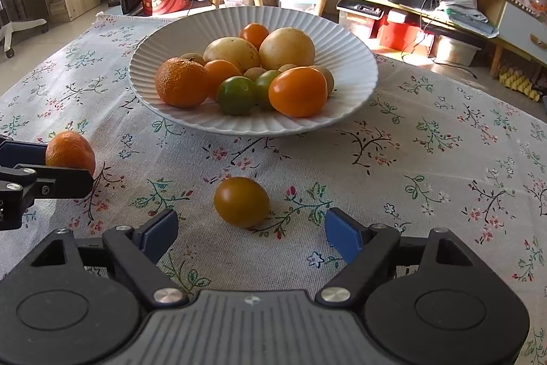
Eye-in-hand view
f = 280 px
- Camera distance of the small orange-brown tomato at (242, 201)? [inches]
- Roughly 5.9 inches
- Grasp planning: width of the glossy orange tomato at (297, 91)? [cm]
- Roughly 3.7 centimeters
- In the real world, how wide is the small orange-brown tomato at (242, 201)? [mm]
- Roughly 31 millimeters
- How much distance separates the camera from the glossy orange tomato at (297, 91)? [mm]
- Roughly 167 millimeters
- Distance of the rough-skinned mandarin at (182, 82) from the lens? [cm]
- Roughly 17.0 centimeters
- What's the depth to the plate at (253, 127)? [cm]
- Roughly 16.6 centimeters
